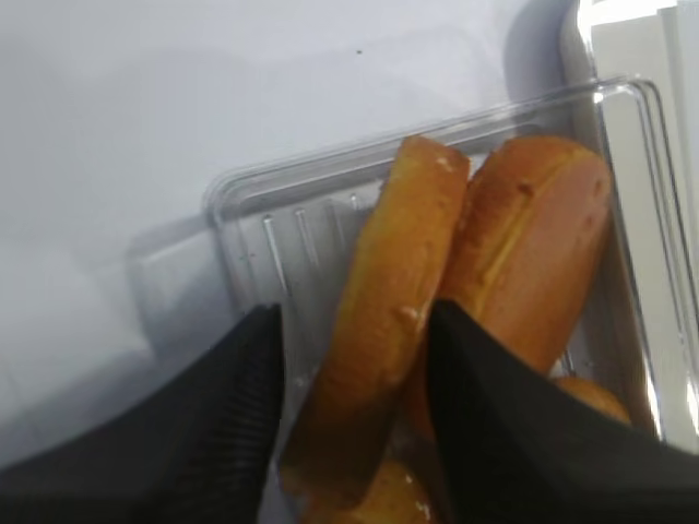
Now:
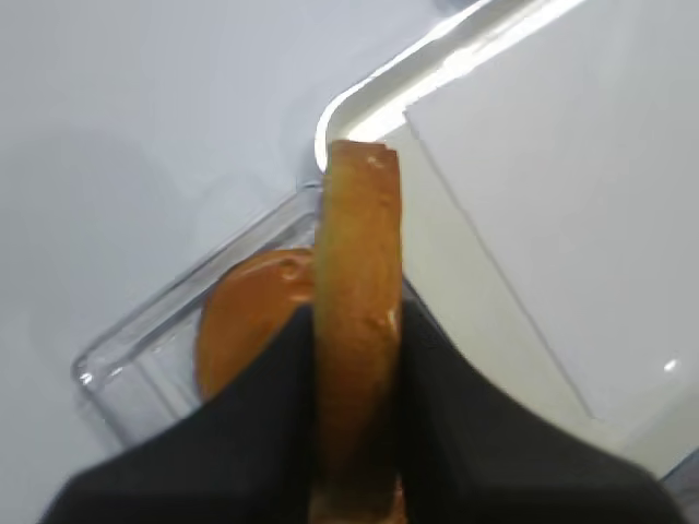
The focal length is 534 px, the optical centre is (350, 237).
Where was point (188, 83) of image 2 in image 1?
out of view
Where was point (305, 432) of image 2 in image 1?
on the gripper
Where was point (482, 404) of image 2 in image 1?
on the gripper
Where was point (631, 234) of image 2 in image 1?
out of view
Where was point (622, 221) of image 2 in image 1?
out of view
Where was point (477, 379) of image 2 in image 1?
on the gripper
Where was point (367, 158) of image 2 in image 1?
moved
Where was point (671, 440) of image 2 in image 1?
out of view
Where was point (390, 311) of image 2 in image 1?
moved
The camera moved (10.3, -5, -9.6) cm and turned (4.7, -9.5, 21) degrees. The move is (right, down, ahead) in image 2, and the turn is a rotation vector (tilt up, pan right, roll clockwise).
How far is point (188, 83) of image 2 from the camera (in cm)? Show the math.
Same point in image 1: out of view, so can't triangulate
Estimated depth ≈ 29.4 cm
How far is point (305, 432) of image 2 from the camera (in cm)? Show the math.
Same point in image 1: it moves with the camera, so can't triangulate
Estimated depth ≈ 8.6 cm
